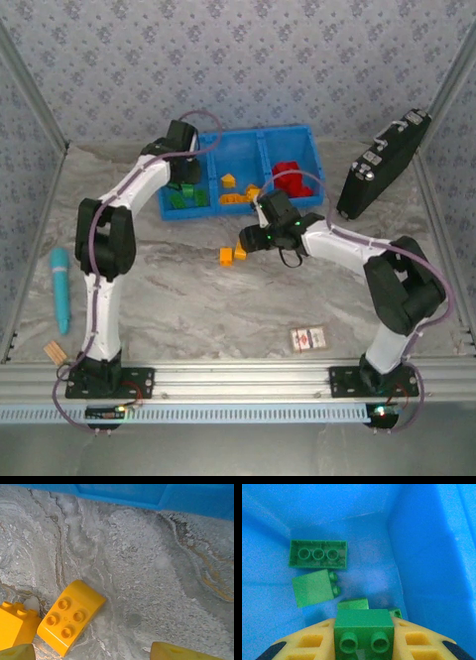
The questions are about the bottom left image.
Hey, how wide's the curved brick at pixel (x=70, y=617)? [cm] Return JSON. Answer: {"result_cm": 3.2}
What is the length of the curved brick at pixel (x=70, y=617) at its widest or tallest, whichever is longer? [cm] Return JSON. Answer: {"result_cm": 5.9}
